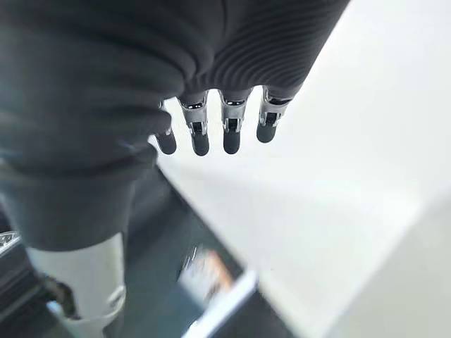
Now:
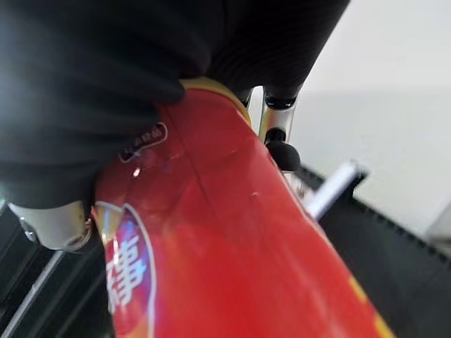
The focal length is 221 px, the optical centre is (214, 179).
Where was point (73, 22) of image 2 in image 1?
on the gripper
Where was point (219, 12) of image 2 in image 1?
on the gripper
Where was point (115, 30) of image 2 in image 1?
on the gripper
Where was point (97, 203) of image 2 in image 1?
out of view
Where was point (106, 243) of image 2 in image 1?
out of view
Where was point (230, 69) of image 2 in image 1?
on the gripper
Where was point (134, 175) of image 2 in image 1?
out of view
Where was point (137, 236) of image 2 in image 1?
out of view
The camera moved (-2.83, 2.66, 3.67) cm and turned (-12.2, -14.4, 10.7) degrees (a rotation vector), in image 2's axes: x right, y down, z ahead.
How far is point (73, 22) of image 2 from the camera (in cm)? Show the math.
Same point in image 1: it moves with the camera, so can't triangulate
Depth: about 4.1 cm
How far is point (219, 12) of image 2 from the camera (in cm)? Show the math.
Same point in image 1: it moves with the camera, so can't triangulate
Depth: about 5.2 cm
